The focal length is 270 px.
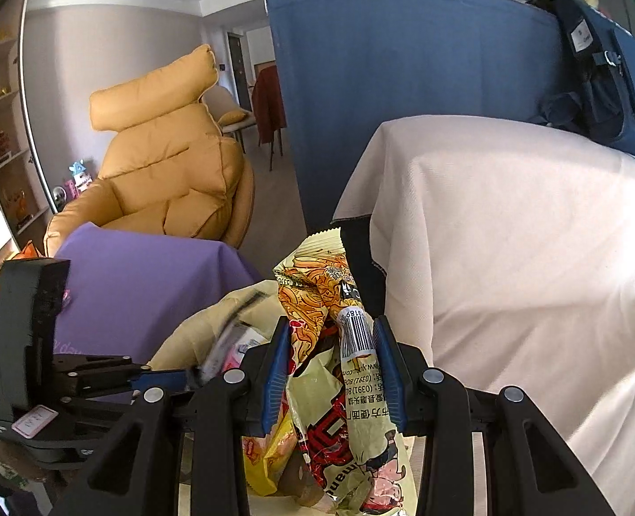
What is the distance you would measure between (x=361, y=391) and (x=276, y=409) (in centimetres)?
3.3

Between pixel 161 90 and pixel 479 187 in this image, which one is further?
pixel 161 90

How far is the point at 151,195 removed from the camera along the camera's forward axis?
89.1cm

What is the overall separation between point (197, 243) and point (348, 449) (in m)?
0.418

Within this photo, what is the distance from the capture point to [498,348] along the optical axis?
25.5 centimetres

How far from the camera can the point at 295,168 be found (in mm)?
500

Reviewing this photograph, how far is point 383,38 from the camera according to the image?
33.1cm

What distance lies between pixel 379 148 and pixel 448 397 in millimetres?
406

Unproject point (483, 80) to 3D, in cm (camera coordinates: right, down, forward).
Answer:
(28.7, -31.5, 34.2)

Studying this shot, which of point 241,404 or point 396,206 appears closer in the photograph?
point 241,404

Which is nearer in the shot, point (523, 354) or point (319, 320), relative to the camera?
point (319, 320)

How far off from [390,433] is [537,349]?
11.00 inches

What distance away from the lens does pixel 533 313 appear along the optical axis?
0.903 feet

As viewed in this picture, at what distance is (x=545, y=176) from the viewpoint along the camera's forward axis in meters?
0.198

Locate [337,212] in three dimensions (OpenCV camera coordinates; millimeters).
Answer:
(38, -87, 527)

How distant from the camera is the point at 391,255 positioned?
0.254 meters

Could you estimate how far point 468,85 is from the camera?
355 millimetres

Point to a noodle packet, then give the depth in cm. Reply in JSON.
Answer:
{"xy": [332, 313], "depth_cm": 11.3}
